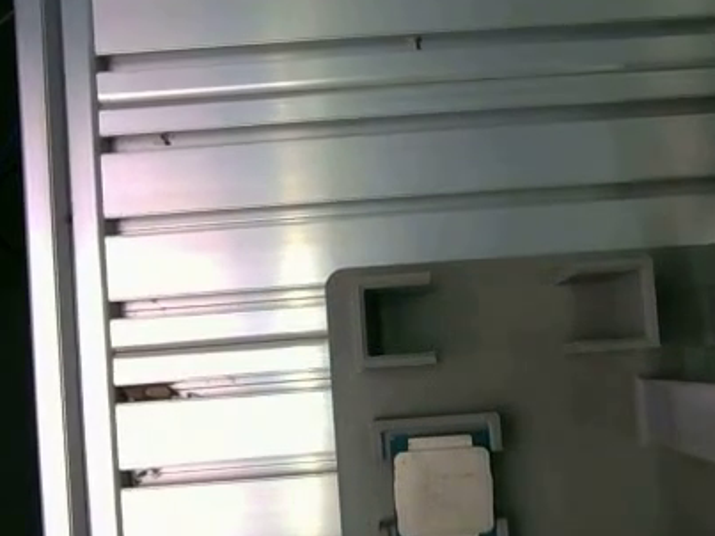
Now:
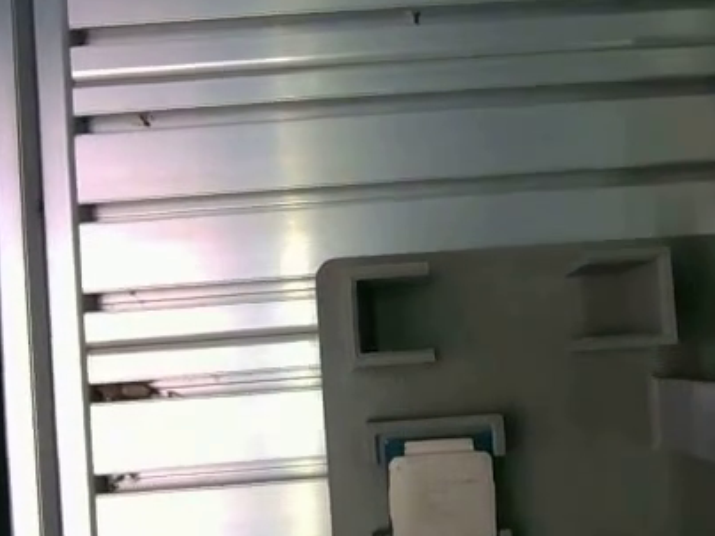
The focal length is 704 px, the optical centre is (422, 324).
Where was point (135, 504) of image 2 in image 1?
[158, 498]
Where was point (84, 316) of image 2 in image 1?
[110, 323]
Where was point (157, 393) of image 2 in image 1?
[177, 394]
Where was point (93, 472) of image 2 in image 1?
[118, 468]
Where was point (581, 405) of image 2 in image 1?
[572, 404]
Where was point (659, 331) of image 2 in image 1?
[642, 335]
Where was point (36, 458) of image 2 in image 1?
[65, 455]
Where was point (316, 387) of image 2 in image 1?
[326, 388]
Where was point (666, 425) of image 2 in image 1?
[651, 422]
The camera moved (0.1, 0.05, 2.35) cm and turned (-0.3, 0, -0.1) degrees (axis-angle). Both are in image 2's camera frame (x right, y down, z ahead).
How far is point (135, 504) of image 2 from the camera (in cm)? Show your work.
Match in image 1: (158, 498)
Lens distortion: small
Corrected for the turn = (158, 498) rotated by (0.3, 0, 0.1) degrees = (158, 494)
Parallax in x = 158 - 135 = 23 px
Pixels from centre = 158 - 422 = -264 px
Depth = (focal length * move right - pixels from centre * move ahead) / parallax = (704 * 0.1 - (-264) * 2.35) / 23 = (70.4 - (-620.4)) / 23 = 690.8 / 23 = 30.0 cm
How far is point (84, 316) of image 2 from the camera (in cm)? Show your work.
Match in image 1: (110, 323)
Lens distortion: small
Corrected for the turn = (110, 323) rotated by (0.3, 0, 0.1) degrees = (110, 319)
Parallax in x = 110 - 84 = 26 px
Pixels from centre = 110 - 422 = -312 px
Depth = (focal length * move right - pixels from centre * move ahead) / parallax = (704 * 0.1 - (-312) * 2.35) / 26 = (70.4 - (-733.2)) / 26 = 803.6 / 26 = 30.9 cm
